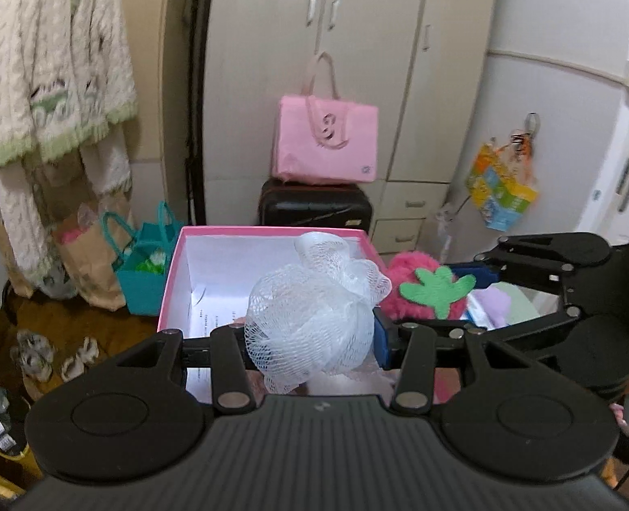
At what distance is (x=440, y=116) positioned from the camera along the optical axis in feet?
3.413

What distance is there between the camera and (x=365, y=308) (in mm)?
124

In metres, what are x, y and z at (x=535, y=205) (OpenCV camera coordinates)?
(0.735, -0.159, 0.803)

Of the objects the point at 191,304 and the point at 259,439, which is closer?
the point at 259,439

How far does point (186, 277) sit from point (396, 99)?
973 millimetres

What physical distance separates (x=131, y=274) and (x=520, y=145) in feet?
4.271

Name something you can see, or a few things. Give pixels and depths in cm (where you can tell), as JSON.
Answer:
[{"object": "open pink box", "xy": [272, 231], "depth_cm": 32.6}, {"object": "teal bag", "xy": [144, 263], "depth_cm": 91.2}, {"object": "black suitcase", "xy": [315, 206], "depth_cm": 91.0}, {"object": "white mesh bath pouf", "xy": [313, 312]}, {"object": "pink tote bag", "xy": [327, 147], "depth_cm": 89.2}, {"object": "strawberry", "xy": [411, 271], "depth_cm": 16.8}]

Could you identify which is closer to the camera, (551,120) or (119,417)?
(119,417)

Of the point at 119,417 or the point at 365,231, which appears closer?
the point at 119,417

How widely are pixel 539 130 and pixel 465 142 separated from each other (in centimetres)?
42.2

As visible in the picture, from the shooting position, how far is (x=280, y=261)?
353mm

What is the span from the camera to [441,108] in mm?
1016

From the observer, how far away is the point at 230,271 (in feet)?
1.141

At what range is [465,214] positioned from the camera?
1205 millimetres

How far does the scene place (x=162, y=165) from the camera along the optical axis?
3.319 feet

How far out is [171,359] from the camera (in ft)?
0.252

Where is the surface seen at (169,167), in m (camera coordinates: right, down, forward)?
(-0.569, -0.340, 1.058)

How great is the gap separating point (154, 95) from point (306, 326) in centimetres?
108.9
